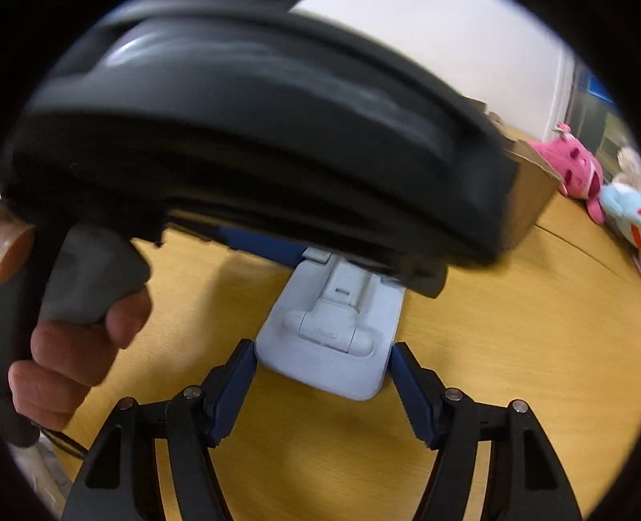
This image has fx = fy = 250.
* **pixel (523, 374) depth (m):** 0.11
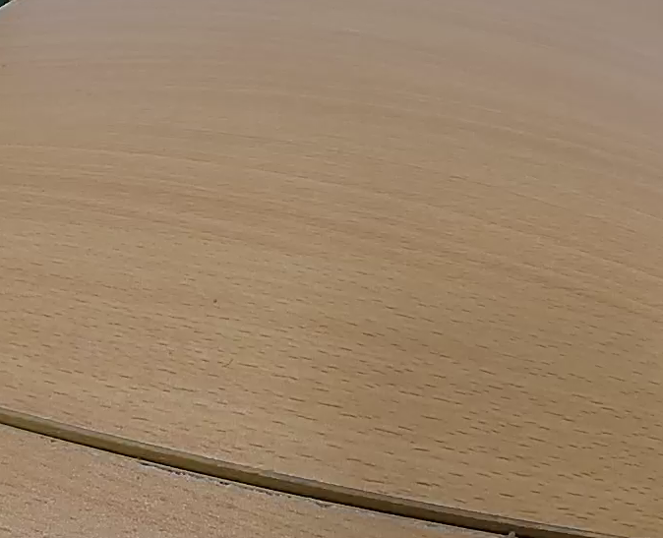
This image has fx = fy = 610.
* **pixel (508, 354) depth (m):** 0.15
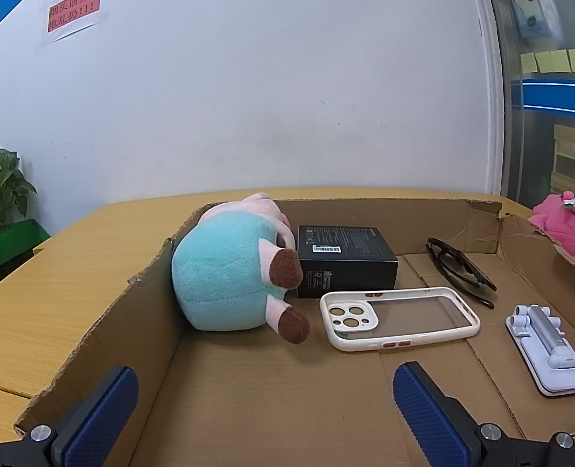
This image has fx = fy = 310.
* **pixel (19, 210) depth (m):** 0.80
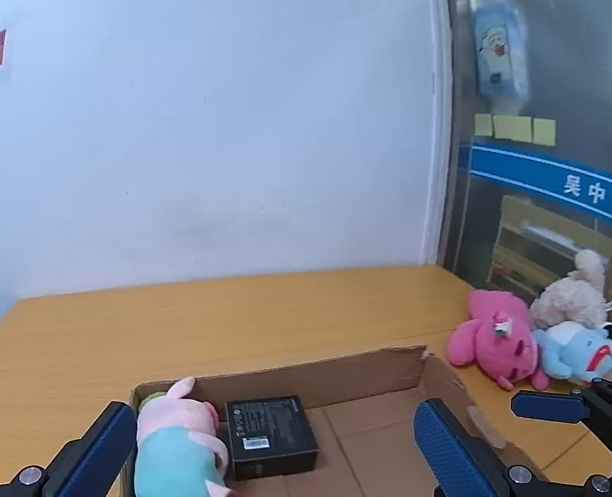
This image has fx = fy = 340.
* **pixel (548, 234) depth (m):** 0.78
